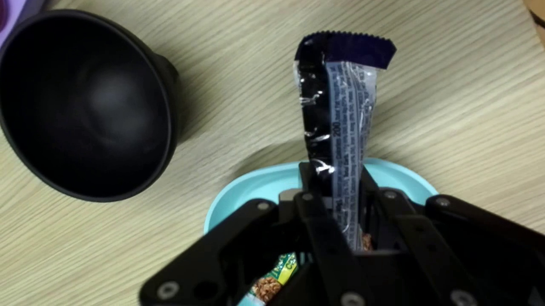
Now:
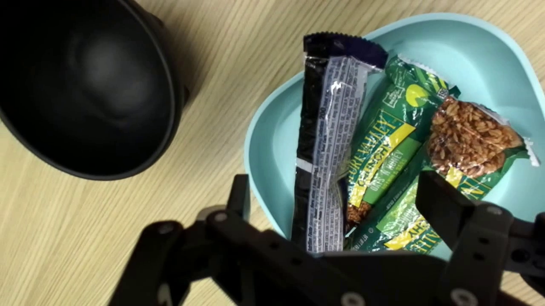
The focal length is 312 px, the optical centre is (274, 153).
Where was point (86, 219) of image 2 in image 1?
[33, 210]
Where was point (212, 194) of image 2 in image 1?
[164, 230]
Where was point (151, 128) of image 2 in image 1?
[131, 162]
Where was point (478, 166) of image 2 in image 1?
hidden
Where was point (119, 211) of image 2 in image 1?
[70, 214]
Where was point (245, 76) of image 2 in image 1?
[230, 145]
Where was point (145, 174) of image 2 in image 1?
hidden
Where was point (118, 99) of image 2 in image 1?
[110, 124]
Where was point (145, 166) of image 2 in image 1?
[114, 203]
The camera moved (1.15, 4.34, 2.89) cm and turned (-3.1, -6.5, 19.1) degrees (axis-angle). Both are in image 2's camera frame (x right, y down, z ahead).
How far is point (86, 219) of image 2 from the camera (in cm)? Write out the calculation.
In image 1: (33, 210)
Lens distortion: small
Corrected for the turn = (33, 210) rotated by (3.1, 6.5, -19.1) degrees = (113, 253)
Parallax in y = 253 - 219 = 34 px
Pixels from centre = 253 - 153 = 100 px
Depth = (focal length * move down - pixels from centre * move ahead) / parallax = (312 * 4.34 - 100 * 2.89) / 34 = (1354.08 - 289) / 34 = 1065.08 / 34 = 31.3 cm
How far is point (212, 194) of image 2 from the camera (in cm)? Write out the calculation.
In image 1: (164, 230)
Lens distortion: small
Corrected for the turn = (164, 230) rotated by (3.1, 6.5, -19.1) degrees = (230, 235)
Parallax in y = 235 - 194 = 41 px
Pixels from centre = 235 - 153 = 82 px
Depth = (focal length * move down - pixels from centre * move ahead) / parallax = (312 * 4.34 - 82 * 2.89) / 41 = (1354.08 - 236.98) / 41 = 1117.1 / 41 = 27.2 cm
